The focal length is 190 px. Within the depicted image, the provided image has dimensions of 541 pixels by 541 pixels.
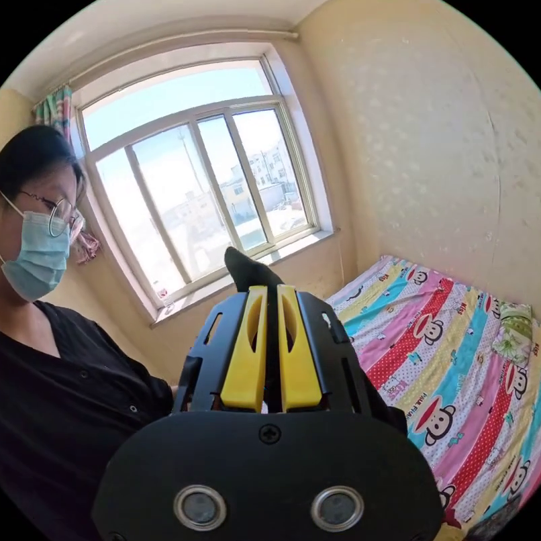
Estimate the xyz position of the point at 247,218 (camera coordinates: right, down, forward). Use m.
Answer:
(-0.219, -0.497, 1.747)

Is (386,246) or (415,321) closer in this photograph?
(415,321)

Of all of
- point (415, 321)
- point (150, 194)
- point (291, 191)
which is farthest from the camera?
point (291, 191)

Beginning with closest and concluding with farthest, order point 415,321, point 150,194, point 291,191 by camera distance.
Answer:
point 415,321, point 150,194, point 291,191

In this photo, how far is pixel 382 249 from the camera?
1.75 meters

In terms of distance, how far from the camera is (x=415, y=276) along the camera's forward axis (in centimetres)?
129.0

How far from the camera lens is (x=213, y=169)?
149.3 centimetres

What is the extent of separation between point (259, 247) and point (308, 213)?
659mm

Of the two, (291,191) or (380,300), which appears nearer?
(380,300)

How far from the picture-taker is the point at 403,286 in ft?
4.16

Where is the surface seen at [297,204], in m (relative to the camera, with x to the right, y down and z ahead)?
(0.281, -0.707, 1.933)

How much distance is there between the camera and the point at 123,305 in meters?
1.33

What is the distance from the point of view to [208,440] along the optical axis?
0.121 ft

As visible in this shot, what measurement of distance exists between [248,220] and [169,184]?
2.630 ft

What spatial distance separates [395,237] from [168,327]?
2313mm

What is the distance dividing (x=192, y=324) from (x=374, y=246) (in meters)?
2.01

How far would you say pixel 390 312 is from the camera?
1.12 m

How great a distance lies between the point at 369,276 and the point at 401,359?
84.1 cm

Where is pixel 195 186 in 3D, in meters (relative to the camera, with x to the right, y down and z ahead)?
(-0.654, -0.754, 1.501)

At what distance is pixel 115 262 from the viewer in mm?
1221

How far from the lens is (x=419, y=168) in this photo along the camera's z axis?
106.2cm

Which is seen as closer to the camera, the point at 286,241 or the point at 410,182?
the point at 410,182

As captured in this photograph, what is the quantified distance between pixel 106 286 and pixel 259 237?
1495 millimetres
